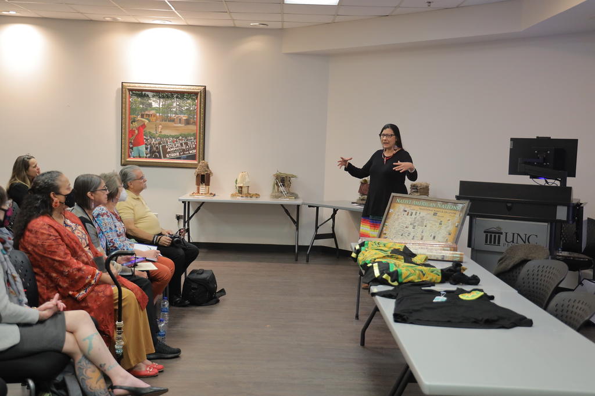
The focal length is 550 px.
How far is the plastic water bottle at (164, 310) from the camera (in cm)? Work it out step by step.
Edge pixels: (166, 295), (162, 325)
Actual size ≈ 23.9 cm
Size in the image = √((166 − 162)² + (325 − 295)²) = 30 px
Depth = focal length × actual size / size in the image = 550 × 23.9 / 30 = 438.2 cm
